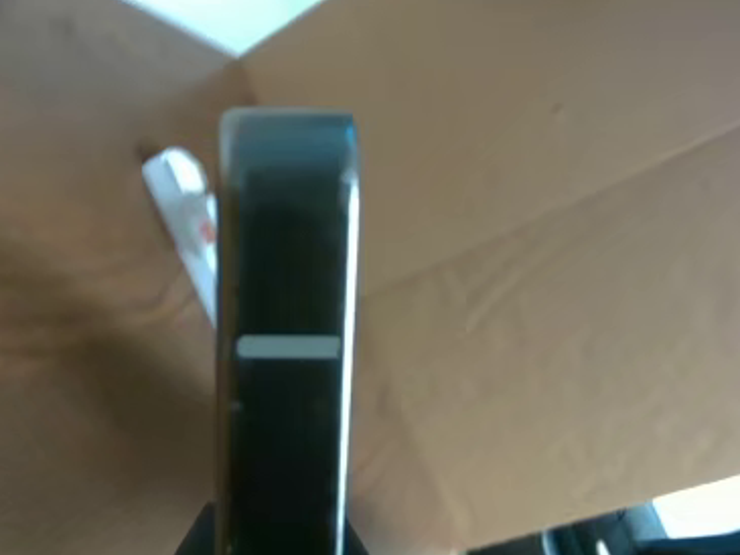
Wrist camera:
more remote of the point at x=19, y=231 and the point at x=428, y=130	The point at x=428, y=130.
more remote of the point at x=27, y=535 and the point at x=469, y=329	The point at x=469, y=329.
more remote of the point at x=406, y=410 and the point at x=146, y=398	The point at x=406, y=410.
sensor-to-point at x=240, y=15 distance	87.3 cm.
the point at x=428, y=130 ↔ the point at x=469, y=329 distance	28.5 cm.
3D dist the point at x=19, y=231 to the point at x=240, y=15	58.6 cm.
